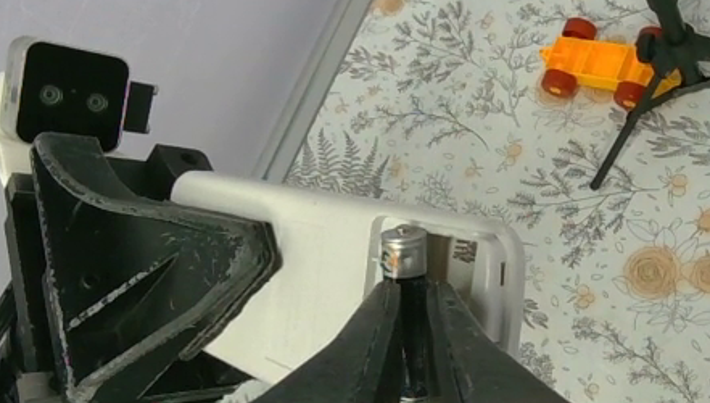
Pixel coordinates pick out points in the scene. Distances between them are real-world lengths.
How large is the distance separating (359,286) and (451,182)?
0.45m

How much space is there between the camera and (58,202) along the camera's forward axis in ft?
0.79

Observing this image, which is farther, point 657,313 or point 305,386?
point 657,313

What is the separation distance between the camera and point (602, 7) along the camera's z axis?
0.58m

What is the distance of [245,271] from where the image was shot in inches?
7.19

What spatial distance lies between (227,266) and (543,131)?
43.7 centimetres

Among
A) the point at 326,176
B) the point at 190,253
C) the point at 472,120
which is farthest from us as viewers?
the point at 326,176

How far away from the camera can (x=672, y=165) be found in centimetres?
50.1

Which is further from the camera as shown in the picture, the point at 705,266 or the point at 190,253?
the point at 705,266

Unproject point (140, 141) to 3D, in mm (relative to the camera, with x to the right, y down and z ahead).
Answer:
(-210, -60, 712)

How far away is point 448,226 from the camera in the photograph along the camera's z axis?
0.15 m

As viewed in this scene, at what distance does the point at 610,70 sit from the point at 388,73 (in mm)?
234

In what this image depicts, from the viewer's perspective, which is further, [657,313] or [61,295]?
[657,313]

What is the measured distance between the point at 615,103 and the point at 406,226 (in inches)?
17.70

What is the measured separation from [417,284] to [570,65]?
45.4cm

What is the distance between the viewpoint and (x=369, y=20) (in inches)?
29.04

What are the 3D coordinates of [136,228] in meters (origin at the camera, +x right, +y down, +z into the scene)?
(-0.066, 0.008, 0.219)

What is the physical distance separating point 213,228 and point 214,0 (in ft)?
1.92

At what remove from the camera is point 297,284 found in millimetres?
180

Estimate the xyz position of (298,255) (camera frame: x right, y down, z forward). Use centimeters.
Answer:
(-1.4, 1.4, 18.0)

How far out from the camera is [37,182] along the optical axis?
9.69 inches

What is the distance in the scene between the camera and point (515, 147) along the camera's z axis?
583 mm

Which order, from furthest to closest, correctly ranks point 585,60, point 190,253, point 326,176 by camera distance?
point 326,176, point 585,60, point 190,253
